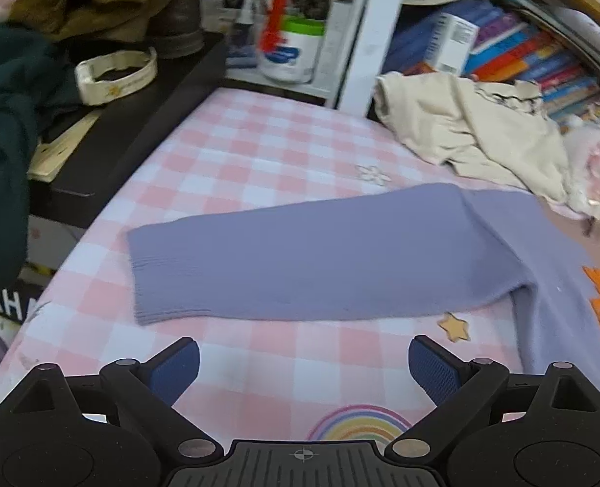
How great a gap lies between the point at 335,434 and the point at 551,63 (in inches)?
24.83

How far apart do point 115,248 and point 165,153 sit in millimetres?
126

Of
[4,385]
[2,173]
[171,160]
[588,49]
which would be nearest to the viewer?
[4,385]

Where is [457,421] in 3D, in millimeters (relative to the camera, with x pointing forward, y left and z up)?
(65, -33, -37)

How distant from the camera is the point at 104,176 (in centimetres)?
25.7

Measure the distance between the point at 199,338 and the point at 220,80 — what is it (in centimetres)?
39.1

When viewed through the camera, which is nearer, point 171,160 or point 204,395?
point 204,395

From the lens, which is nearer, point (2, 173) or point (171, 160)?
point (2, 173)

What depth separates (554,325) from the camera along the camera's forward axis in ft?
0.789

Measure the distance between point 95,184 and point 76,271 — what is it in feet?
0.281

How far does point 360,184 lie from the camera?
34.1cm

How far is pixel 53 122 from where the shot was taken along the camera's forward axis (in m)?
0.274

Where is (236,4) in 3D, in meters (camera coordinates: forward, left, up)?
(0.528, 0.110, 0.413)

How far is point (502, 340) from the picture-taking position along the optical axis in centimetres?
23.1

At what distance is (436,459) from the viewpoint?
0.055m

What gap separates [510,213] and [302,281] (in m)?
0.253

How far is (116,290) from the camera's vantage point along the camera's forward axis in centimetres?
19.5

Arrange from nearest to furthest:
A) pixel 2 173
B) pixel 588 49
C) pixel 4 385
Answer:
pixel 4 385 → pixel 2 173 → pixel 588 49

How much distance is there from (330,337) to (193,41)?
36.0cm

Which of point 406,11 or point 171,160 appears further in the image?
point 406,11

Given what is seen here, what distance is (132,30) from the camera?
292 mm

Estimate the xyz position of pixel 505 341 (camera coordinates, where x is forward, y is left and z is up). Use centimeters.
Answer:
(23.0, -15.0, -7.1)

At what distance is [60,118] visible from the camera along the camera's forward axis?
280mm
